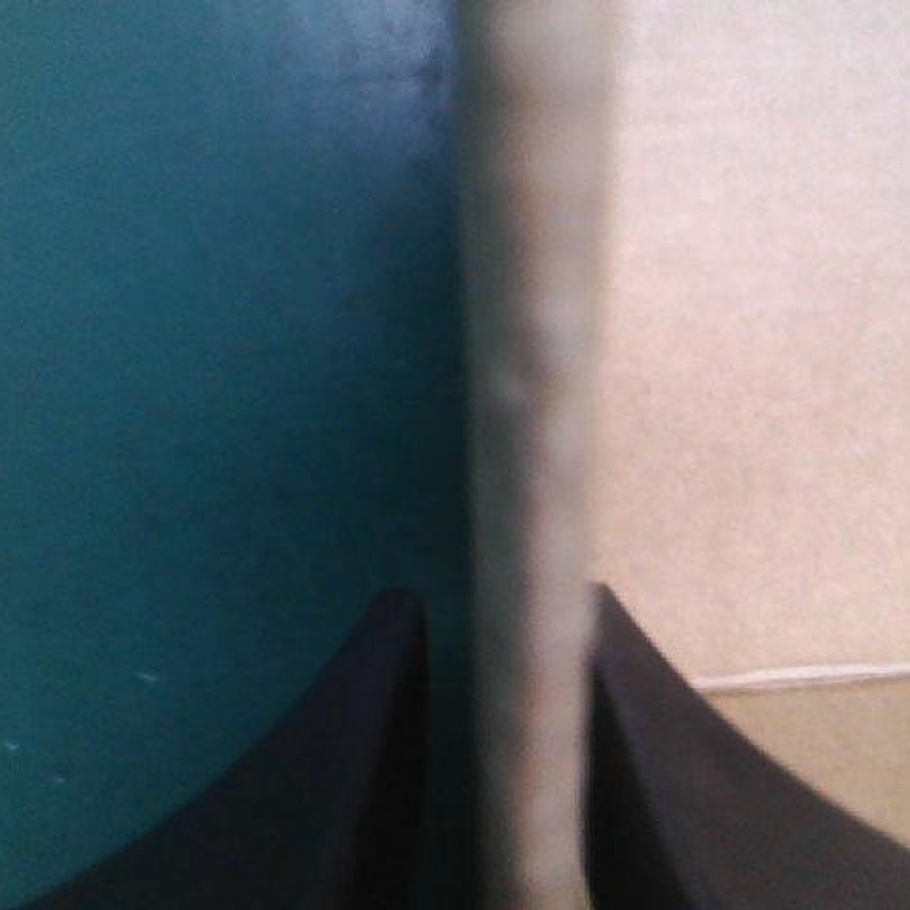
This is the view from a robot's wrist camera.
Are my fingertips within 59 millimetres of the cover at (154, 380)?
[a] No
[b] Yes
a
